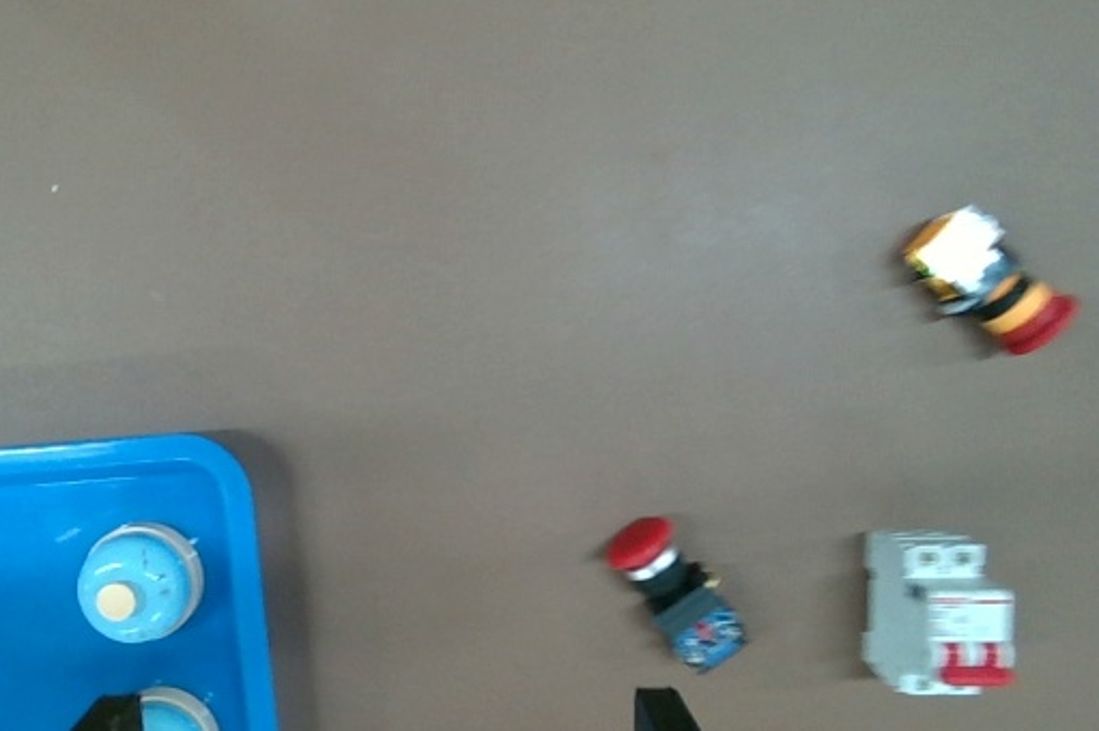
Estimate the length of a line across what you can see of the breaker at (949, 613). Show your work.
Real span ≈ 6.9 cm
Edge pixels: (867, 613), (1014, 613)
Span in pixels = 1014 - 867 = 147 px
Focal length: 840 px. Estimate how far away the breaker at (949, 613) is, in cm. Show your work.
Depth = focal length · real span / span in pixels = 840 · 6.9 / 147 = 39.4 cm
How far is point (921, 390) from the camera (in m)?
0.442
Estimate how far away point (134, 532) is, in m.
0.448
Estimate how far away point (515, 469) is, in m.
0.454
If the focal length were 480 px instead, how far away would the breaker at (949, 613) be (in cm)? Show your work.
Depth = focal length · real span / span in pixels = 480 · 6.9 / 147 = 22.5 cm
